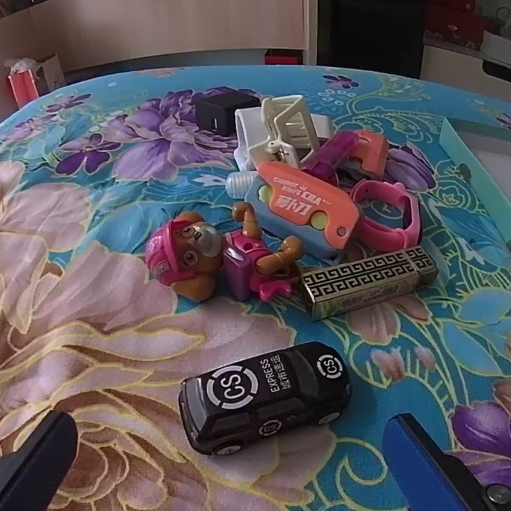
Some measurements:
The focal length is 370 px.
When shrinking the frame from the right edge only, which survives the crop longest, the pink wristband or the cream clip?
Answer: The cream clip.
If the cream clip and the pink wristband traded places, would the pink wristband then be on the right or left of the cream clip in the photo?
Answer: Left.
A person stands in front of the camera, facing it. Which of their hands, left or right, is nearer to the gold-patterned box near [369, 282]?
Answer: Left.
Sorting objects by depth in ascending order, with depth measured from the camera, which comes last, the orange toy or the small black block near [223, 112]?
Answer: The small black block.
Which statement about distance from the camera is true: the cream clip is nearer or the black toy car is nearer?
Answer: The black toy car is nearer.
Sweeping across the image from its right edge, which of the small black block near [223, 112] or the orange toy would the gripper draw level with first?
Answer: The orange toy.
